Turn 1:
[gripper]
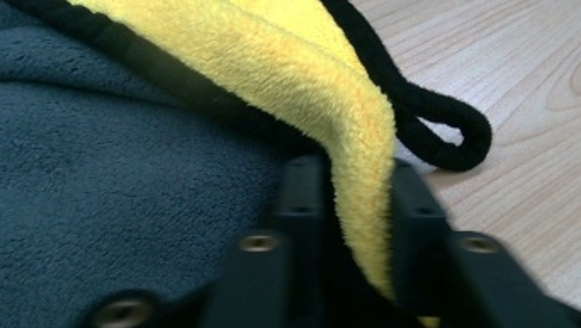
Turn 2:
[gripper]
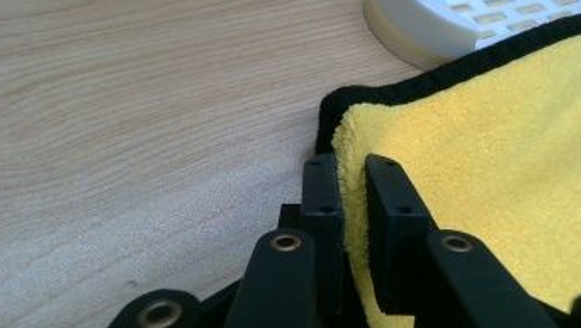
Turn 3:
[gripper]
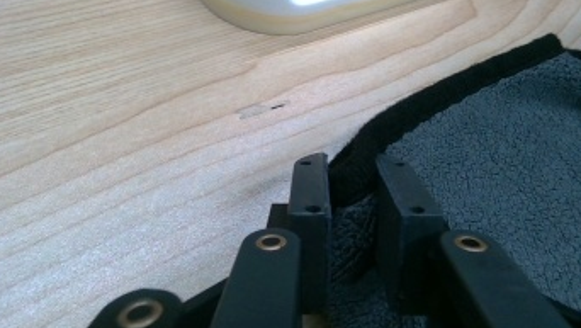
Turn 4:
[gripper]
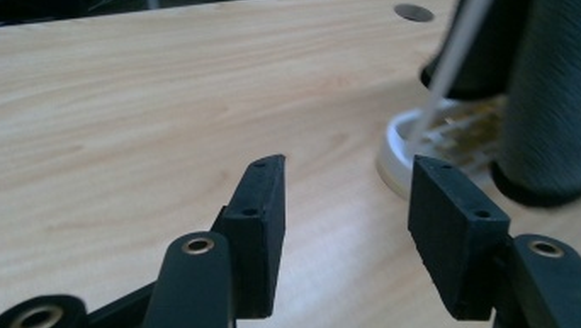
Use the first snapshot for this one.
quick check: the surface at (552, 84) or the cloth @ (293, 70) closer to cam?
cloth @ (293, 70)
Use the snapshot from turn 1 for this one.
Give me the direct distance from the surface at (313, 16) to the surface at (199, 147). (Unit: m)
0.059
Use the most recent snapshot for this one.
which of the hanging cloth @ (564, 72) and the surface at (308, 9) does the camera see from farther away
surface at (308, 9)
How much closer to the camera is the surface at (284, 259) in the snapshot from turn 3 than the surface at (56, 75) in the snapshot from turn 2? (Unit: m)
0.056
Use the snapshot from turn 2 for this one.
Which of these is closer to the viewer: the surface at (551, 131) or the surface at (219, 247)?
surface at (219, 247)
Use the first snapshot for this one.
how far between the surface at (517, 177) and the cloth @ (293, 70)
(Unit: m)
0.097
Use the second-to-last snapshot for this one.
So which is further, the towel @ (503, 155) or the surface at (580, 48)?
surface at (580, 48)
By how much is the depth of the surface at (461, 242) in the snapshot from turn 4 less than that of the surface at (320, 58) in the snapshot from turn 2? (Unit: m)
0.075
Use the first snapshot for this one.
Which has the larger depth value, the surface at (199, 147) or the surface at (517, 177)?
surface at (517, 177)
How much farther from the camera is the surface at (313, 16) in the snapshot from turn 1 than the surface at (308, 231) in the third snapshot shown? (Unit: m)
0.048
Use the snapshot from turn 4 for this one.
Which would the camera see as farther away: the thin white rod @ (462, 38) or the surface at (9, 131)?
surface at (9, 131)
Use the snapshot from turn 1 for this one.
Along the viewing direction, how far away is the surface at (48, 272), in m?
0.087
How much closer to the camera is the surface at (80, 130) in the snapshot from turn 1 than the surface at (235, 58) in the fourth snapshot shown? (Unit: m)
0.231
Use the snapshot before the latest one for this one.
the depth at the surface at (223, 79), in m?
0.137
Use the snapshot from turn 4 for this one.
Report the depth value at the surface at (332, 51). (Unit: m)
0.354
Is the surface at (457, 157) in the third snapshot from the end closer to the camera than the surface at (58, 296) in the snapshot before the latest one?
no
